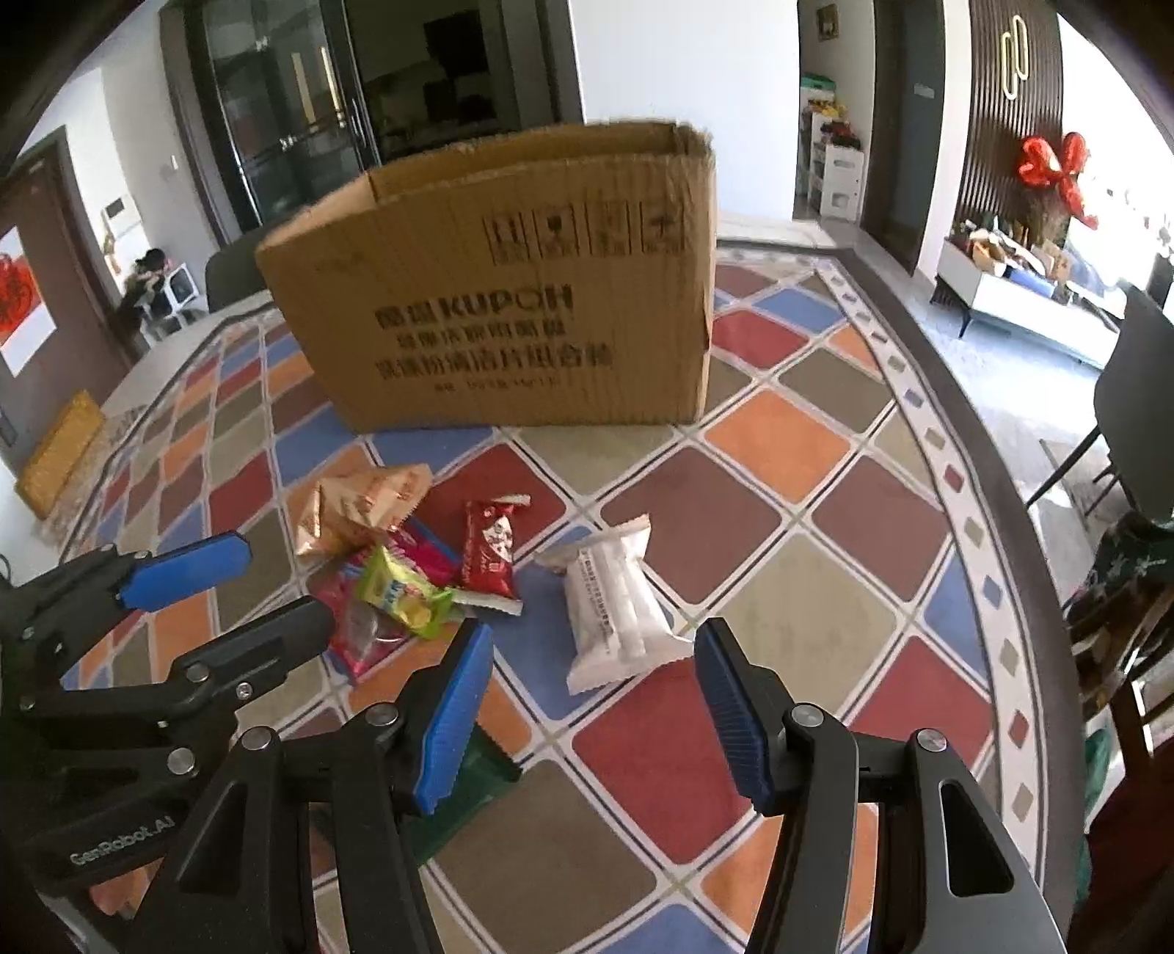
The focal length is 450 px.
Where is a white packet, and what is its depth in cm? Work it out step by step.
Position in the image: (617, 610)
Edges: (585, 536), (634, 676)
Size in the image = sqrt((634 - 585)^2 + (676 - 536)^2) = 148 px
True size ≈ 5.8 cm
Distance from the camera = focal length * true size / size in the image = 450 * 5.8 / 148 = 17.6 cm
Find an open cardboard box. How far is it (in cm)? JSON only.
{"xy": [500, 293], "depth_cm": 18.5}
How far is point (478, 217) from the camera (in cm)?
15.4
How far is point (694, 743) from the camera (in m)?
0.151
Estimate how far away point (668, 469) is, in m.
0.233
